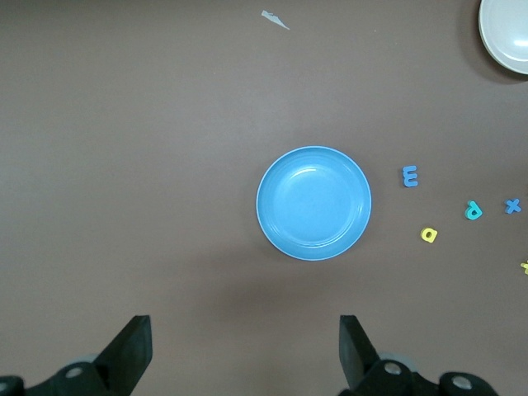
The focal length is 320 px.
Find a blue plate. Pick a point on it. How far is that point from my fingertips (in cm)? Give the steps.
Where the fingertips would meet: at (246, 322), depth ≈ 16.4 cm
Blue plate: at (314, 202), depth ≈ 56.4 cm
Forward = object depth − fingertip depth = 56.4 − 16.4 = 40.0 cm
Right of the fingertips ≈ 9.5 cm
Down from the fingertips ≈ -6.1 cm
Total distance = √(forward² + right² + down²) = √(40.0² + 9.5² + (-6.1)²) = 41.6 cm
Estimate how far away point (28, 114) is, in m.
0.55
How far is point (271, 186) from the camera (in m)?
0.55
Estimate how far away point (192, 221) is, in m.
0.57
